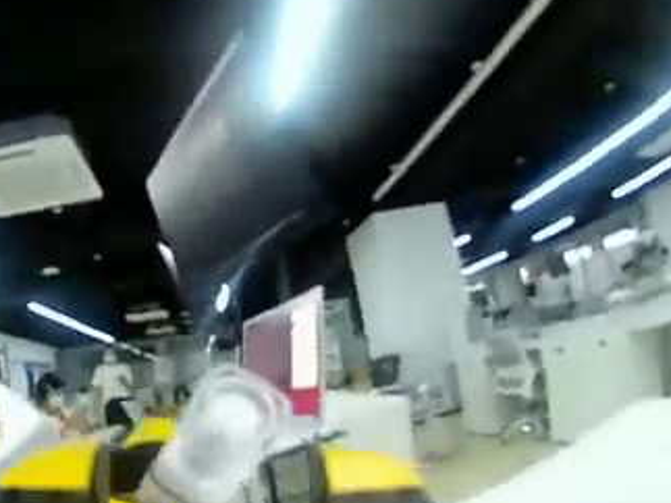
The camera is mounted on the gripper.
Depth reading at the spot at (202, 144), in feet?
2.9

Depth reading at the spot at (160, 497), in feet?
0.4

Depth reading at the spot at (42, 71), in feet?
5.9

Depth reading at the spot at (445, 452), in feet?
10.8

